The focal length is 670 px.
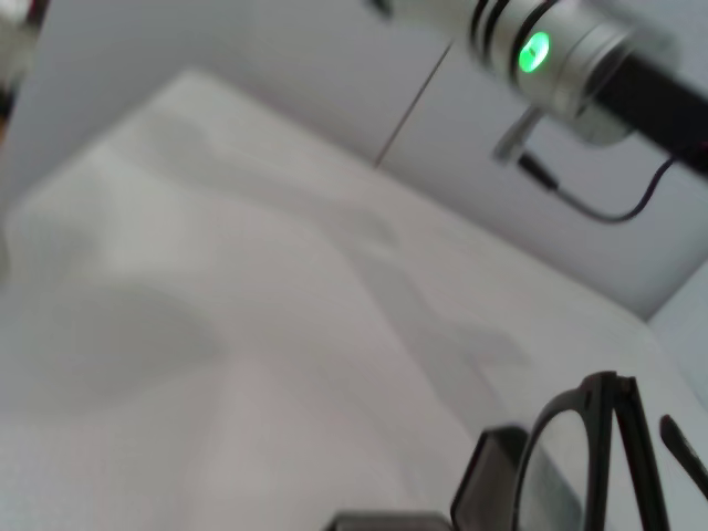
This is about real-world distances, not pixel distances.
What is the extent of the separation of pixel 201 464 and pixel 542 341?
36.3cm

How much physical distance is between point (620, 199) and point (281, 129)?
36.6cm

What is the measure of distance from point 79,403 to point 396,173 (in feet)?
1.65

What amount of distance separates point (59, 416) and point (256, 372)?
0.10 m

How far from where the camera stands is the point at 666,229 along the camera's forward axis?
73.2 cm

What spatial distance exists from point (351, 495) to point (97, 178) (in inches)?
9.36

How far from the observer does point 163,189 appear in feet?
1.41

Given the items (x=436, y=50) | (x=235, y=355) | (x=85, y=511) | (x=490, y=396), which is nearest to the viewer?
(x=85, y=511)

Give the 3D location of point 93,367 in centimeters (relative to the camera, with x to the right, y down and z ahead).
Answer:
(-11.2, 4.2, 28.1)

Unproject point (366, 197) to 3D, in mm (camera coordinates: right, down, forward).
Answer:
(5, -65, 611)

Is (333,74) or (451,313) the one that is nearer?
(451,313)

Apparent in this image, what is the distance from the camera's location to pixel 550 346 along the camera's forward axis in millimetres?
564

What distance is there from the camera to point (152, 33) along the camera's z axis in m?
0.68

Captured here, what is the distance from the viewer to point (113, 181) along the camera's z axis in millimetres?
406

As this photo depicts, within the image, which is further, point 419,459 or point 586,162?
point 586,162

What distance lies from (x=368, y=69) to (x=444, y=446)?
16.82 inches

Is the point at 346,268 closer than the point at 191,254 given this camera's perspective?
No

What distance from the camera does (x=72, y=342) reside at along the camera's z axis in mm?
286

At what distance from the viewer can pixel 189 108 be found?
1.847 ft

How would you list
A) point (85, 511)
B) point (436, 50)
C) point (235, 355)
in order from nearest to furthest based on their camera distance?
point (85, 511)
point (235, 355)
point (436, 50)

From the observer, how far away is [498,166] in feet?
2.32

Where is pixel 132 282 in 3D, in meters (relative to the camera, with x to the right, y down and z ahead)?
(-0.115, 0.007, 0.339)

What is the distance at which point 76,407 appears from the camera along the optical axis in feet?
0.86
